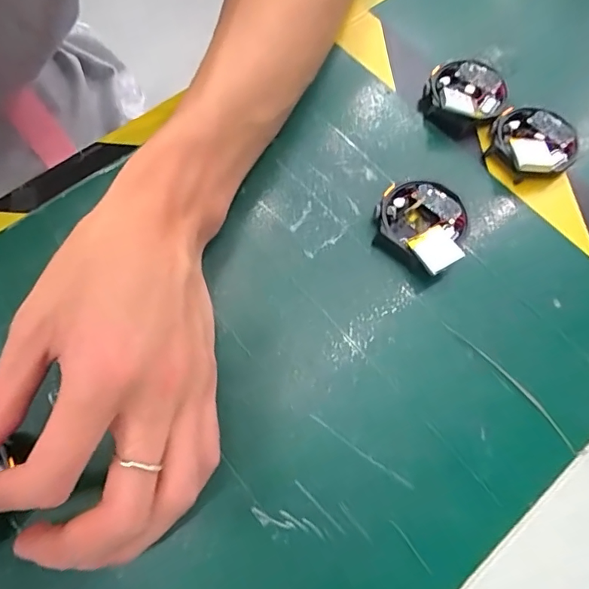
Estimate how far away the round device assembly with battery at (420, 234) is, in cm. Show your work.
Edges: (429, 181), (429, 276)
True size ≈ 5.3 cm
Size in pixels = 276 − 181 = 95 px
Focal length ≈ 450 px
Depth = focal length × true size ÷ size in pixels = 450 × 5.3 ÷ 95 = 25.1 cm
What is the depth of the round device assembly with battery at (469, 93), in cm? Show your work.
Edges: (423, 89), (507, 89)
True size ≈ 5.4 cm
Size in pixels = 507 − 423 = 84 px
Depth = focal length × true size ÷ size in pixels = 450 × 5.4 ÷ 84 = 28.9 cm
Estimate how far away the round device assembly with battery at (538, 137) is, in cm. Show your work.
Edges: (486, 150), (579, 150)
True size ≈ 5.6 cm
Size in pixels = 579 − 486 = 93 px
Depth = focal length × true size ÷ size in pixels = 450 × 5.6 ÷ 93 = 27.1 cm
